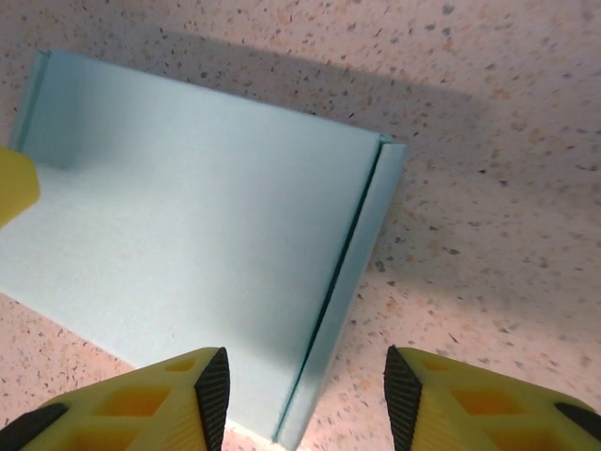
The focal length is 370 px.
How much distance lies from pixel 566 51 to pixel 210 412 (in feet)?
0.540

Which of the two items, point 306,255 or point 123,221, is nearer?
point 306,255

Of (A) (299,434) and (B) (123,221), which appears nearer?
(A) (299,434)

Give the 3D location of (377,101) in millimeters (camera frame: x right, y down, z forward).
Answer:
(31, -52, 151)

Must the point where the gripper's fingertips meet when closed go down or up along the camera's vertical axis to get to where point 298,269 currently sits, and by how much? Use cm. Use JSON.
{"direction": "up", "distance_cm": 2.2}

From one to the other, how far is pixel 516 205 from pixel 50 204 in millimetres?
179

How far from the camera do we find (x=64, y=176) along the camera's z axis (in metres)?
0.143

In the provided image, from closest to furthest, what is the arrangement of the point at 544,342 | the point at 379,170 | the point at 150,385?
the point at 150,385 < the point at 379,170 < the point at 544,342

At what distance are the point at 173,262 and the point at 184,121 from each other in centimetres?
5.0

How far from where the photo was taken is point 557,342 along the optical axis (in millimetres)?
129

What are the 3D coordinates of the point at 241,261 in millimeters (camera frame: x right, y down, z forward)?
(-19, 11, 120)

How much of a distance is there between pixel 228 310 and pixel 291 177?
1.88 inches

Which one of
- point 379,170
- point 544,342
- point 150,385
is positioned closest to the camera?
point 150,385

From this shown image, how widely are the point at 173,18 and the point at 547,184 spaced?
0.604 ft

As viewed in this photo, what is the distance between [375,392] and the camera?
146 mm

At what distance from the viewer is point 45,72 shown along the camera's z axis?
0.489 ft

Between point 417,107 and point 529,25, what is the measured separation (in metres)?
0.049

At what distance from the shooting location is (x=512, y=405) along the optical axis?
64 millimetres

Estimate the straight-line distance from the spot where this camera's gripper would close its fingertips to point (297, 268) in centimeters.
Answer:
3.1

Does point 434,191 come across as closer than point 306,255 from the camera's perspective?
No

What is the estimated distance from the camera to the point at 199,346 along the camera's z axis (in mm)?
123

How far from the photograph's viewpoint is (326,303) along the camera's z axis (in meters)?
0.111

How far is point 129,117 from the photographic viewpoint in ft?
0.447

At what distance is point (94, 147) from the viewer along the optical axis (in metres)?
0.140

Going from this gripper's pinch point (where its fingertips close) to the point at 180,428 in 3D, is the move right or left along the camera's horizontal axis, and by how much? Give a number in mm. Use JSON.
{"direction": "left", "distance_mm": 22}

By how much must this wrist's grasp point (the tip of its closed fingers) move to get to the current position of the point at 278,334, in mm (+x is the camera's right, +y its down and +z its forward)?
(-9, -2, 22)

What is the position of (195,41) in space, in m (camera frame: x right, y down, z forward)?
(-0.052, -0.091, 0.177)
